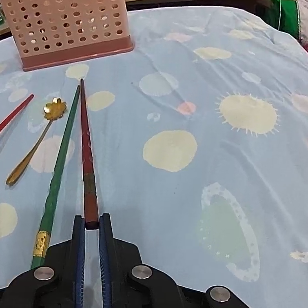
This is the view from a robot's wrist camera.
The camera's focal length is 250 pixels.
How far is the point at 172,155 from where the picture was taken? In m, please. 0.208 meters
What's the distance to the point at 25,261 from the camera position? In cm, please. 14.5 centimeters
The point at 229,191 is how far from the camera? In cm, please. 18.0 centimeters
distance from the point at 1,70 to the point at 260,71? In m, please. 0.416 meters
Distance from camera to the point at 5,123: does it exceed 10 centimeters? yes
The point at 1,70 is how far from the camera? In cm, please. 37.4 centimeters
